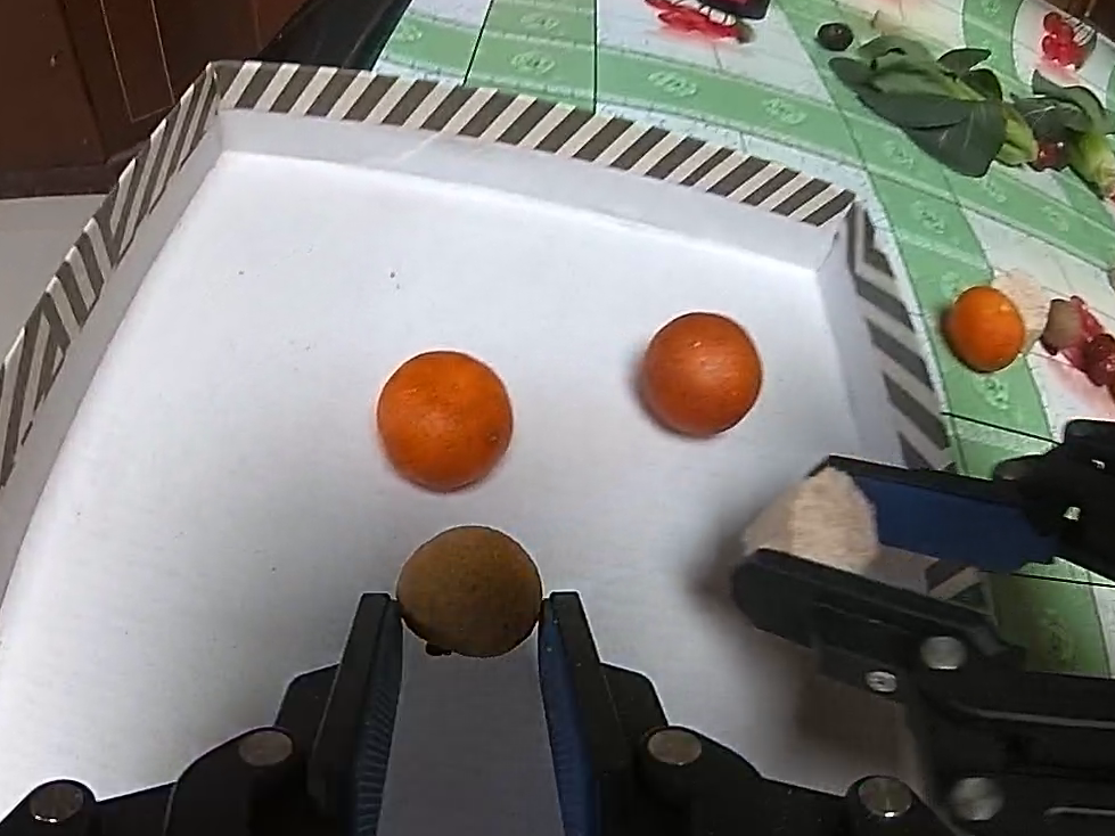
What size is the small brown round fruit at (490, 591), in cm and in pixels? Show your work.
Physical span ≈ 2.5 cm
Opposite edges: (396, 591), (541, 591)
Span in the image = 541 - 396 = 145 px
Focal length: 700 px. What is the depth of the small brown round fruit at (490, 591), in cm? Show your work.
Distance from the camera = focal length × physical span / span in the image = 700 × 2.5 / 145 = 12.1 cm
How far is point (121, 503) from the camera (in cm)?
15.3
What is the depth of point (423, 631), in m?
0.116
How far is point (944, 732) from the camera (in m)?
0.081
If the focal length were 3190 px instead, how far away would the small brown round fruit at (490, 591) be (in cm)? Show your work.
Distance from the camera = focal length × physical span / span in the image = 3190 × 2.5 / 145 = 55.0 cm
